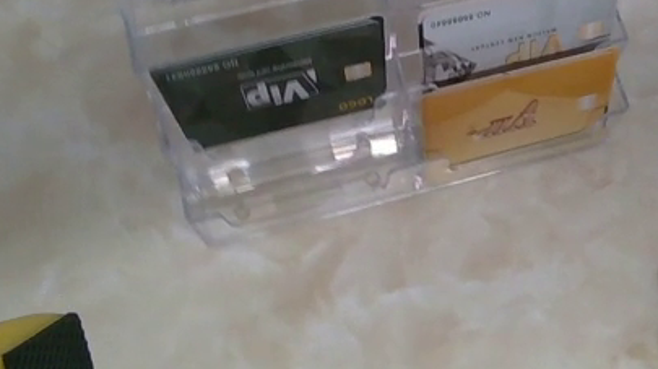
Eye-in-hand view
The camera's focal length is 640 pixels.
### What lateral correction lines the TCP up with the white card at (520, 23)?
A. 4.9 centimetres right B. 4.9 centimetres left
A

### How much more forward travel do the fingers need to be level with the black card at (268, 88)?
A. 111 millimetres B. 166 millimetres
B

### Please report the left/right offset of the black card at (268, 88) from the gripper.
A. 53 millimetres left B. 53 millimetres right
A

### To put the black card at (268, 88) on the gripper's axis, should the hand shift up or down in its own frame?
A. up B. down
B

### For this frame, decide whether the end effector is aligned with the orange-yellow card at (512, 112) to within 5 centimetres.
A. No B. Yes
A

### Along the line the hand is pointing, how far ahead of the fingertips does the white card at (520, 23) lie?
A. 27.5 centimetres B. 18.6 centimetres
B

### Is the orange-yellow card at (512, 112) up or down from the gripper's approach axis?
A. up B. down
B

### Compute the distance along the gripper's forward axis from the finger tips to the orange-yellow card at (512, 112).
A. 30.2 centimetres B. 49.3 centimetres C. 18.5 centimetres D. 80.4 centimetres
C

